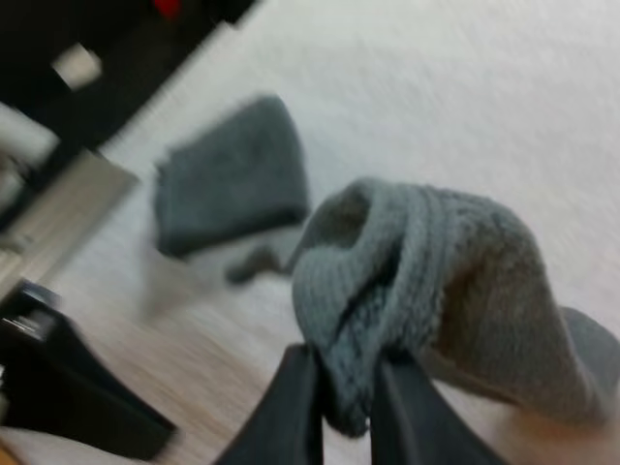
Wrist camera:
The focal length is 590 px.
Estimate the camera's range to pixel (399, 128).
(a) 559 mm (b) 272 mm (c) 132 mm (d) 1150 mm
a

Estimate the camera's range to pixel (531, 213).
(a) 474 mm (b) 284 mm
a

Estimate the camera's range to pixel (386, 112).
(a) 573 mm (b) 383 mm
a

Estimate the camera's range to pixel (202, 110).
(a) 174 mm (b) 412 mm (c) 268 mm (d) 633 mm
d

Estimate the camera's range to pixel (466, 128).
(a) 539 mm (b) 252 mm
a

